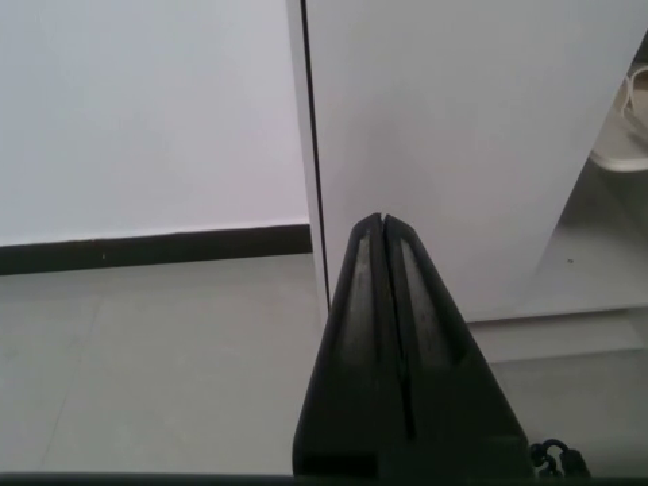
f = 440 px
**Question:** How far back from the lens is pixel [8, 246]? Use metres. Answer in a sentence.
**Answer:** Relative to the camera, pixel [8, 246] sits at a depth of 0.649 metres.

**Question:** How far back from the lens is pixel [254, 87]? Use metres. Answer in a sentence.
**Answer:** Relative to the camera, pixel [254, 87] sits at a depth of 0.509 metres.

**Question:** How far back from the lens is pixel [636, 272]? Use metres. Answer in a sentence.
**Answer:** Relative to the camera, pixel [636, 272] sits at a depth of 0.509 metres.

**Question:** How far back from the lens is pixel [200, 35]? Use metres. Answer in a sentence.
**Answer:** Relative to the camera, pixel [200, 35] sits at a depth of 0.470 metres.

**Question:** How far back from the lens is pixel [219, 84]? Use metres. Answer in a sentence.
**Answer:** Relative to the camera, pixel [219, 84] sits at a depth of 0.506 metres.

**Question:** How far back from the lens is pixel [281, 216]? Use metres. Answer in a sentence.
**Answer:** Relative to the camera, pixel [281, 216] sits at a depth of 0.641 metres.

